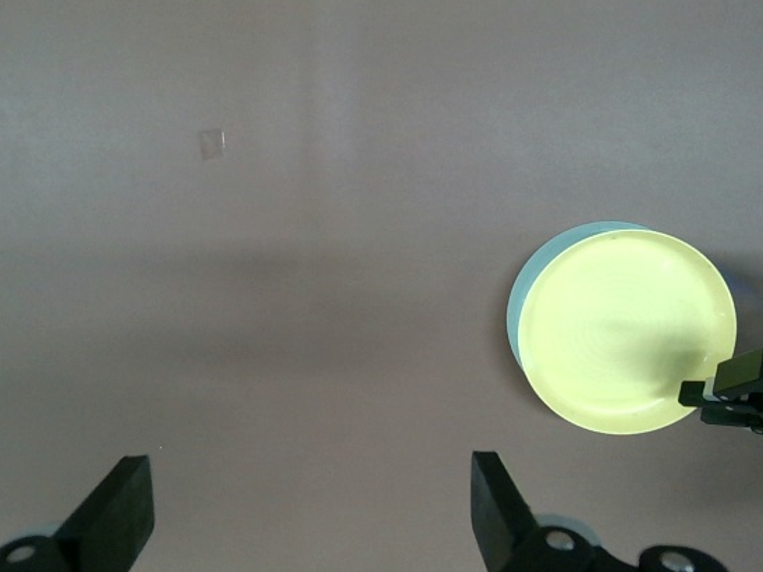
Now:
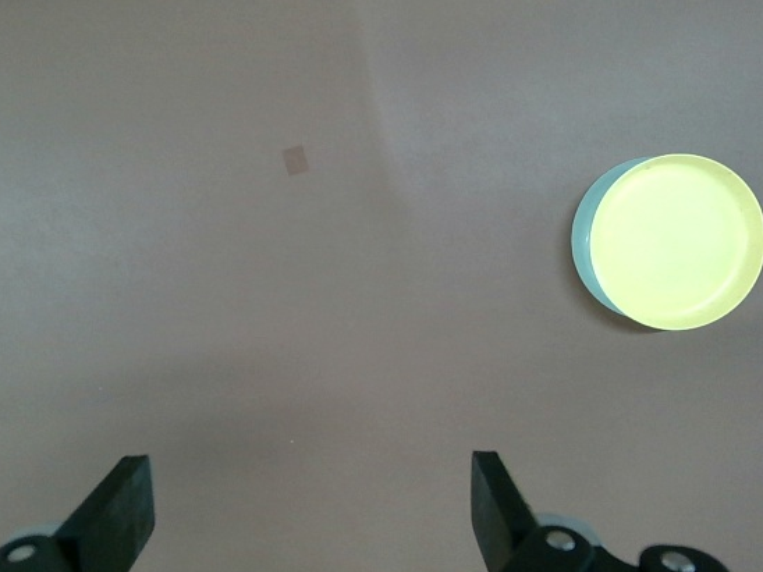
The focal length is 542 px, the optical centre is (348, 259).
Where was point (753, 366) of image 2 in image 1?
[683, 484]
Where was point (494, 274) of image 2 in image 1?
[411, 319]
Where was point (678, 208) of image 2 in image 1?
[640, 291]
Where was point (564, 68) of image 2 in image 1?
[546, 96]
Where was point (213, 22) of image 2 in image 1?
out of view
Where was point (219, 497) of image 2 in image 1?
[77, 484]
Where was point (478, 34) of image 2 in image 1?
[451, 34]
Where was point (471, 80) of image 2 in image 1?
[431, 88]
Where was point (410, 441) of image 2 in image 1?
[283, 475]
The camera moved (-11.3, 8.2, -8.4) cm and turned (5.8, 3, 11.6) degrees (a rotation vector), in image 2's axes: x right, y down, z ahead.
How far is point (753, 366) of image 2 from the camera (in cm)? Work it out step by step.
Match in image 1: (683, 484)
Lens distortion: small
Corrected for the turn = (683, 484) rotated by (-5.8, -3, -11.6) degrees = (702, 471)
Disparity in y = 471 - 366 = 105 px
Pixels from centre = 471 - 259 = 212 px
Depth = (focal length · move down - pixels from centre · move ahead) / disparity = (542 · 8.2 - 212 · (-8.4)) / 105 = (4444.4 - (-1780.8)) / 105 = 6225.2 / 105 = 59.3 cm
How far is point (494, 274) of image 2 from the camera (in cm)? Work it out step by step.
Match in image 1: (411, 319)
Lens distortion: small
Corrected for the turn = (411, 319) rotated by (-5.8, -3, -11.6) degrees = (400, 363)
Disparity in x = 400 - 494 = -94 px
Pixels from centre = 400 - 348 = 52 px
Depth = (focal length · move right - pixels from centre · move ahead) / disparity = (542 · (-11.3) - 52 · (-8.4)) / (-94) = (-6124.6 - (-436.8)) / (-94) = -5687.8 / (-94) = 60.5 cm
